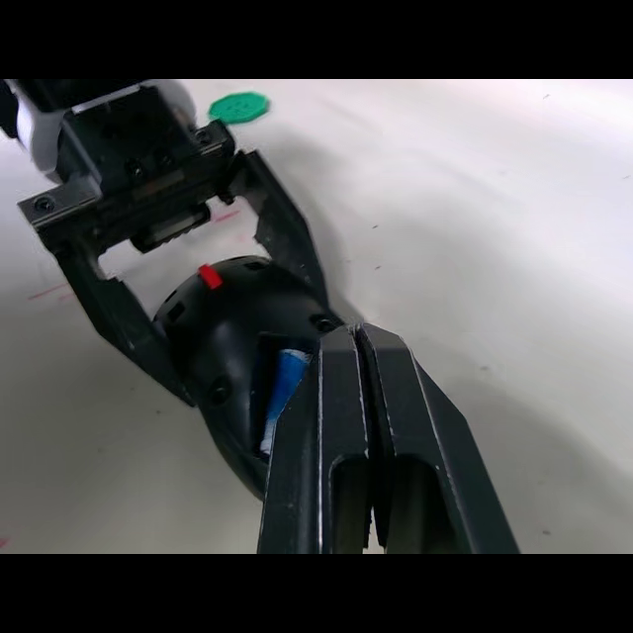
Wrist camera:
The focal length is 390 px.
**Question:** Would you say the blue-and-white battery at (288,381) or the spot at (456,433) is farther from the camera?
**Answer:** blue-and-white battery at (288,381)

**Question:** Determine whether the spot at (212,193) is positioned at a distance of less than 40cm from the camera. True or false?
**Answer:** true

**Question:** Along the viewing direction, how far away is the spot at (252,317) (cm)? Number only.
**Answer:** 13.3

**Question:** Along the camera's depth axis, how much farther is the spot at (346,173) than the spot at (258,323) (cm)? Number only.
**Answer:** 9.9

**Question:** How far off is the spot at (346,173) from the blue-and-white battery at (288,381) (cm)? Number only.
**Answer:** 15.3

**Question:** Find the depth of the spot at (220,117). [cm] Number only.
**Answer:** 28.8

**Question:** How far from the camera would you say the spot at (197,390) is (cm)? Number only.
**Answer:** 12.9

